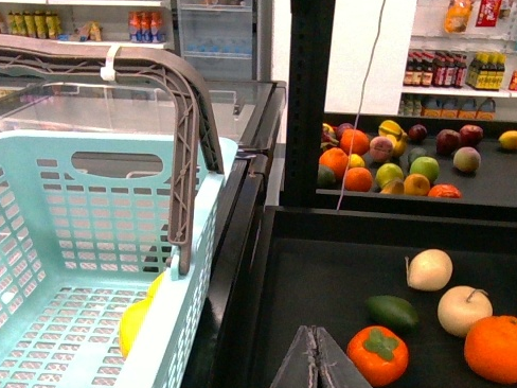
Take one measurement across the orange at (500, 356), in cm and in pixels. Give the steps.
Actual size ≈ 9.5 cm
Edge pixels: (500, 316), (500, 383)
Apparent size = 383 - 316 = 67 px
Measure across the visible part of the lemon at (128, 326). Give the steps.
Actual size ≈ 4.9 cm
Edge pixels: (119, 347), (141, 300)
Apparent size = √((141 - 119)² + (347 - 300)²) = 52 px
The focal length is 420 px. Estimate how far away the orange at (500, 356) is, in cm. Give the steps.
Distance from the camera = focal length · actual size / apparent size = 420 · 9.5 / 67 = 59.6 cm
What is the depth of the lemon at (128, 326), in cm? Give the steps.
Distance from the camera = focal length · actual size / apparent size = 420 · 4.9 / 52 = 39.6 cm
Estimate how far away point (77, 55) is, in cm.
25.0
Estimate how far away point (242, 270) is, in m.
0.619
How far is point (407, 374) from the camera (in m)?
0.632
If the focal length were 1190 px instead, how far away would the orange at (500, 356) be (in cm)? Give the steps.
Distance from the camera = focal length · actual size / apparent size = 1190 · 9.5 / 67 = 168.7 cm
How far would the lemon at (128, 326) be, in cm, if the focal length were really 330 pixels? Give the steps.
Distance from the camera = focal length · actual size / apparent size = 330 · 4.9 / 52 = 31.1 cm
